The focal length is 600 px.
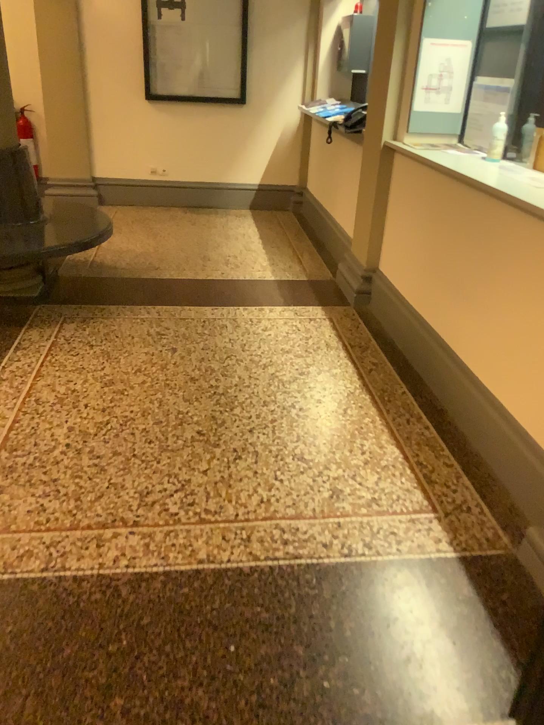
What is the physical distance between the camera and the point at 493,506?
214cm

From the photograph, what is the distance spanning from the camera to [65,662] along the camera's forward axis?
1493 mm

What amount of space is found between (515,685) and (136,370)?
2.06 meters

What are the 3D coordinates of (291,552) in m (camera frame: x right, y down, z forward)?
(0.07, 0.62, 1.88)

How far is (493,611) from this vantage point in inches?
66.7

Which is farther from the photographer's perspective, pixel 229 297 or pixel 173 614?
pixel 229 297

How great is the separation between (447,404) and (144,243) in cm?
304

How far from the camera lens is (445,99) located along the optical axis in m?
3.25

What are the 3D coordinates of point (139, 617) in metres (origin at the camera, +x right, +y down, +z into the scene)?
(-0.36, 0.71, 1.63)

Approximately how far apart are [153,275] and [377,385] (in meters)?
1.99

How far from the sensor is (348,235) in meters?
4.71

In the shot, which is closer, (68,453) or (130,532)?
(130,532)

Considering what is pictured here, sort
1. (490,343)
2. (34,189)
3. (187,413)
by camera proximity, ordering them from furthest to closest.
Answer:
(34,189), (187,413), (490,343)

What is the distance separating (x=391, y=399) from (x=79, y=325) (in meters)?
1.79

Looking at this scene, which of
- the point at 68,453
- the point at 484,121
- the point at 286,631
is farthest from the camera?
the point at 484,121

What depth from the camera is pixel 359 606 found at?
1.70 meters

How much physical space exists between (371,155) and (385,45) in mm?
601

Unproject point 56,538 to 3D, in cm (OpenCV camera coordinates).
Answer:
(-67, 58, 188)

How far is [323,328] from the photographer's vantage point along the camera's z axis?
11.5 ft

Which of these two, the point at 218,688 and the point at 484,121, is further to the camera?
the point at 484,121

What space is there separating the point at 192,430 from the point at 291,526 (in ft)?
2.26

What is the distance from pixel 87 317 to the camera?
350cm

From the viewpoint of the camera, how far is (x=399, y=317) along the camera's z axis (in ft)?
11.0
